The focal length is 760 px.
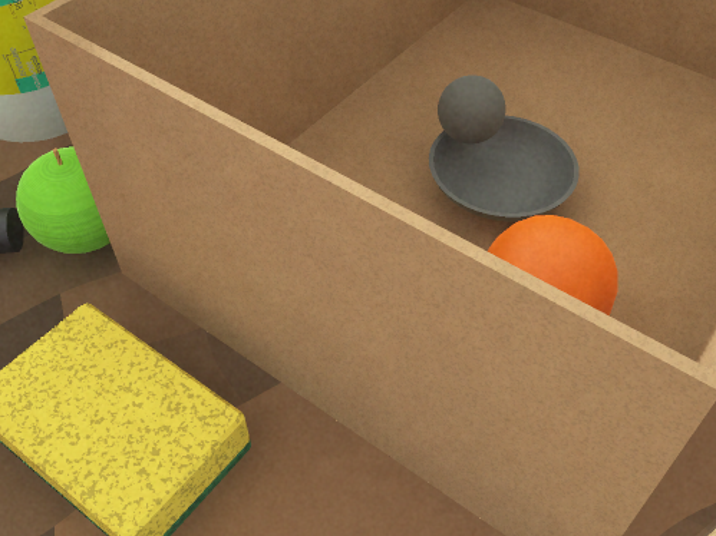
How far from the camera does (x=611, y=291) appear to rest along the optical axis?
1.209 feet

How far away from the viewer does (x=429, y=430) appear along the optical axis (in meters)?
0.330

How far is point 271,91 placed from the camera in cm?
47.6

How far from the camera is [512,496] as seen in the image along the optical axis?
0.320 meters

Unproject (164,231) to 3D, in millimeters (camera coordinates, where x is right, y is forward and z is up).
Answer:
(-94, 373, 18)

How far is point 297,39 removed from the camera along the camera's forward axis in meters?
0.472

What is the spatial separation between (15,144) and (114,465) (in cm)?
28.2

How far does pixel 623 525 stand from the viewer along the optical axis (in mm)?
279

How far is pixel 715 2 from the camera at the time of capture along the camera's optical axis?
52.8 centimetres

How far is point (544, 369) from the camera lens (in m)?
0.248

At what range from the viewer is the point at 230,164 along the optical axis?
29.1cm

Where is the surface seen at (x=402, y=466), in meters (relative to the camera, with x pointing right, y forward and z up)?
(0.022, 0.372, -0.097)

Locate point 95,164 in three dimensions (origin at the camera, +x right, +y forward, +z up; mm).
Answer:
(-127, 373, 51)
